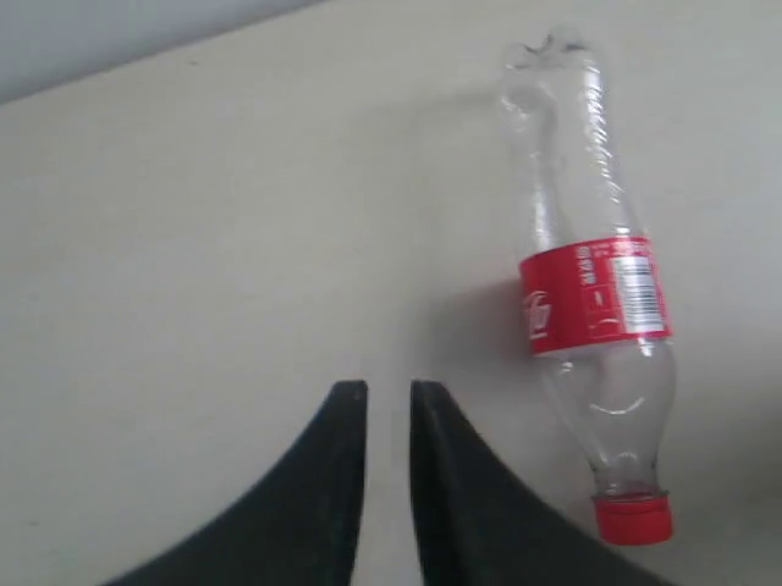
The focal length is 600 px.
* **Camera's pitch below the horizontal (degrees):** 77
